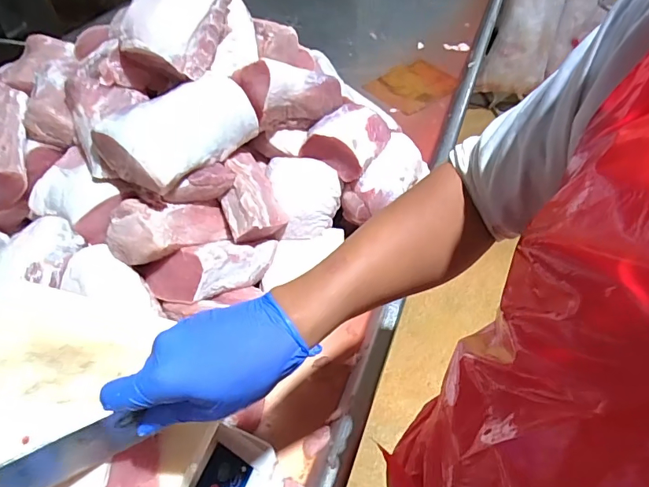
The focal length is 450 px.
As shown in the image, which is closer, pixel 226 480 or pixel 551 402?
pixel 551 402

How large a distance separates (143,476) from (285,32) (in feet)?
2.282

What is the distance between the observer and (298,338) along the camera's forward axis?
319 millimetres

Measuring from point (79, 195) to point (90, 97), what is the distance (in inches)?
6.00

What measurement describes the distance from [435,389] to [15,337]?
1.307 m

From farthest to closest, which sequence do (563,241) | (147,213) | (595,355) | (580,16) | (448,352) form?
(580,16) > (448,352) > (147,213) > (563,241) > (595,355)

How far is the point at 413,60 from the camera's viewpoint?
4.296 feet

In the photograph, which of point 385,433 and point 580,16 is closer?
point 385,433

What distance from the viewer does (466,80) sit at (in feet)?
3.905

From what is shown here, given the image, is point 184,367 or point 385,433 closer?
point 184,367

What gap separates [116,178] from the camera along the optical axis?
0.661 meters

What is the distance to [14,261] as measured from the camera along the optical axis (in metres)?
0.615

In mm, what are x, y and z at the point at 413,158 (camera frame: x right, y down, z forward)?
(164, -155, 813)

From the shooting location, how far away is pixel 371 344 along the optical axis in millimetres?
616

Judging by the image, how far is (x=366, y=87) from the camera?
3.929 ft

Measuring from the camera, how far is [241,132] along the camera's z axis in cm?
69.5

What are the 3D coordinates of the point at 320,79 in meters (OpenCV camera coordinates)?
(-0.005, -0.285, 0.781)

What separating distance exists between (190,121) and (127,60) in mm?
156

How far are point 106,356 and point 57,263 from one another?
0.228 metres

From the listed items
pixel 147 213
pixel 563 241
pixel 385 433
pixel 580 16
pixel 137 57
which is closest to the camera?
pixel 563 241

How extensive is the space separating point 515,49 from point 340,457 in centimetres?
244.6

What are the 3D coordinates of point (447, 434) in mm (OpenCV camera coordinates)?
(76, 118, 271)

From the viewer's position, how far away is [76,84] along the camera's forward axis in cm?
69.8
